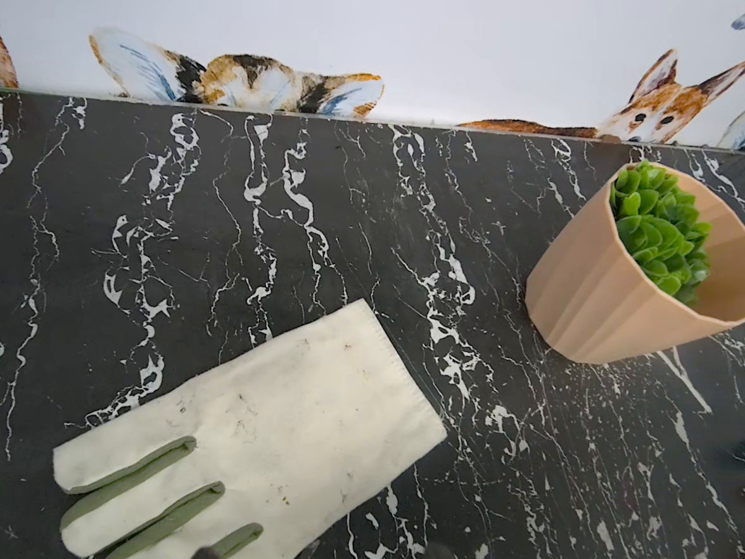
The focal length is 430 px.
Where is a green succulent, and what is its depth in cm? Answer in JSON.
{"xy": [662, 234], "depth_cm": 30.9}
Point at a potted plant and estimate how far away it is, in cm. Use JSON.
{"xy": [649, 276], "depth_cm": 30.9}
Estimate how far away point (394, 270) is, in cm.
40.0
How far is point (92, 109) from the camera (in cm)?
39.6
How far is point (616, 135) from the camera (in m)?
0.597
